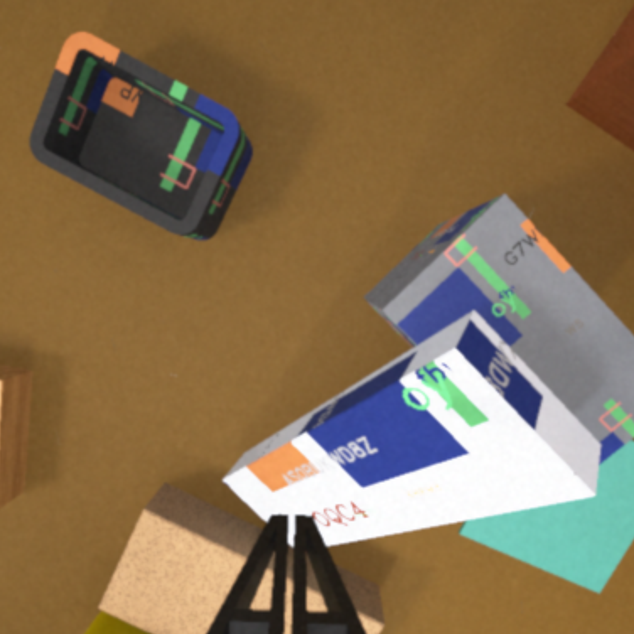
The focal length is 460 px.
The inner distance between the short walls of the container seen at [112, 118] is 6.2 centimetres.
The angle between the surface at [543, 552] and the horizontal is 0 degrees.
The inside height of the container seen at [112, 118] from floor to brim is 2.6 centimetres.
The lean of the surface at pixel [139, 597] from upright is 90 degrees.
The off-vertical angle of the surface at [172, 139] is 90 degrees.
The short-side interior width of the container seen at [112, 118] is 4.0 centimetres.
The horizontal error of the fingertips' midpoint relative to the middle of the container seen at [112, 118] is 12.1 centimetres.
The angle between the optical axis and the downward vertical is 5 degrees.
